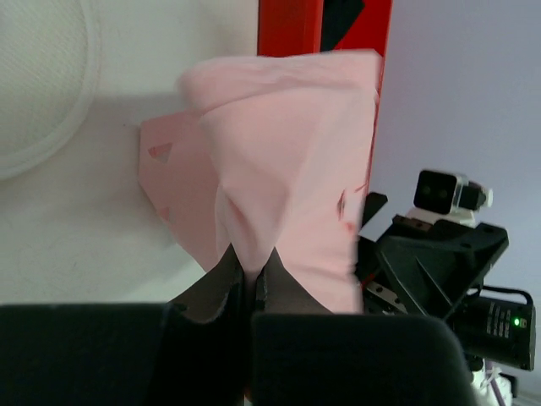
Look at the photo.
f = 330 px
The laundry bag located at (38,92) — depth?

190 mm

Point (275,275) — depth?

99 mm

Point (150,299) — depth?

299 mm

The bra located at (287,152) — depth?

124 mm

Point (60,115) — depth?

202 mm

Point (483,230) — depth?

256 mm

